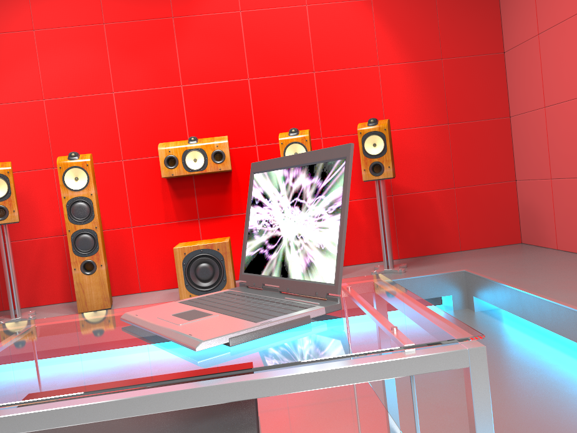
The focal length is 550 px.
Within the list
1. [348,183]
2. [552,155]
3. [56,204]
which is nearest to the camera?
[348,183]

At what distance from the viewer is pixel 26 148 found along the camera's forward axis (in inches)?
159

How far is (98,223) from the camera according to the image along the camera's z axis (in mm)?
3592

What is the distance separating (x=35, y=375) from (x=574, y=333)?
228 cm

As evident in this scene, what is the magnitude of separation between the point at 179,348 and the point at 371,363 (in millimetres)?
298

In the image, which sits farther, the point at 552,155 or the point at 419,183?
the point at 419,183

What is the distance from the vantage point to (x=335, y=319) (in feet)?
2.95

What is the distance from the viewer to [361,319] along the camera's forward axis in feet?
2.88

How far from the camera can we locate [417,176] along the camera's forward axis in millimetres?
4296

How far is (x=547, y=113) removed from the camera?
382cm

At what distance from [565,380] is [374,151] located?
192 centimetres

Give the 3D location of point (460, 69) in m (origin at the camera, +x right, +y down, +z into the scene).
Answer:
(1.33, -1.14, 4.29)

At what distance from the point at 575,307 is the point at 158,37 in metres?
3.27

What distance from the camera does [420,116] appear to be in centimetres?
428

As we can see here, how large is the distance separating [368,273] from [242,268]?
2734 millimetres

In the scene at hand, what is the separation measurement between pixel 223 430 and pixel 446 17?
4126 millimetres

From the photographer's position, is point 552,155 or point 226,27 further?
point 226,27

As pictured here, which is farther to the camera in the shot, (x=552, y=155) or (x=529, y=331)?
(x=552, y=155)

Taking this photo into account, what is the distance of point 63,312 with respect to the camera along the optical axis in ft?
12.2

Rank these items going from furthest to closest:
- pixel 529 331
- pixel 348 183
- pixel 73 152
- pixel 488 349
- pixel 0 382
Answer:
pixel 73 152
pixel 529 331
pixel 488 349
pixel 348 183
pixel 0 382

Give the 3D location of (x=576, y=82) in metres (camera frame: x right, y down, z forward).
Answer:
(1.80, -0.84, 3.46)

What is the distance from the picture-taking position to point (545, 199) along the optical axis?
3969 mm

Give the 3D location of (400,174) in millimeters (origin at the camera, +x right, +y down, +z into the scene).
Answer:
(869, -326, 4284)
